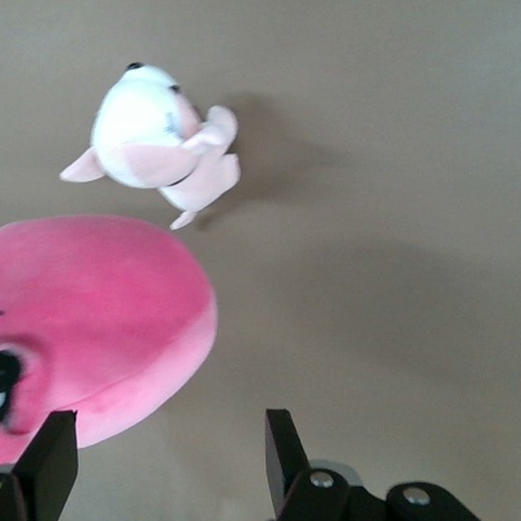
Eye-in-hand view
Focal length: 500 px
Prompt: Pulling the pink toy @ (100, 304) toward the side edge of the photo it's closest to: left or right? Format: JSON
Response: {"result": "left"}

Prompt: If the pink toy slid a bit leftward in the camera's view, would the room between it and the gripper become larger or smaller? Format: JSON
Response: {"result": "larger"}

